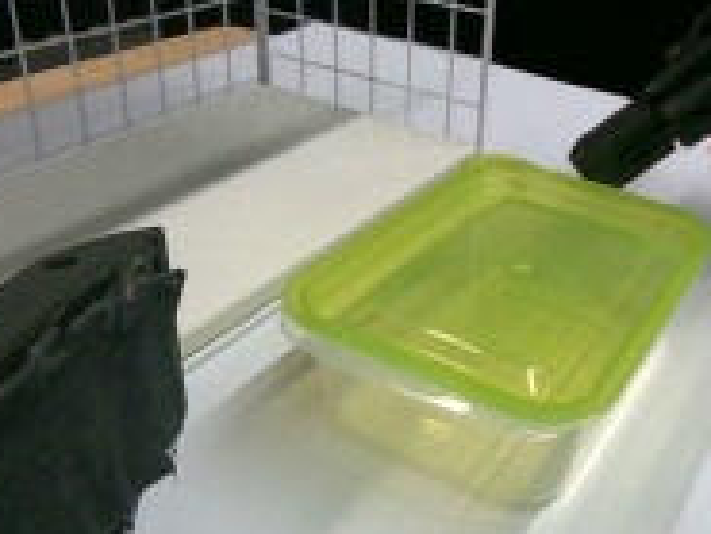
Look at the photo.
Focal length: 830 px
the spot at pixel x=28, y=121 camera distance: 47.1 cm
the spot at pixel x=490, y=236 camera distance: 33.7 cm
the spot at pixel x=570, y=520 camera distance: 24.9 cm
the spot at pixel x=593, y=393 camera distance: 23.6 cm
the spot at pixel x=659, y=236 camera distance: 32.1 cm
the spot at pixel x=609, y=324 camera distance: 28.8 cm
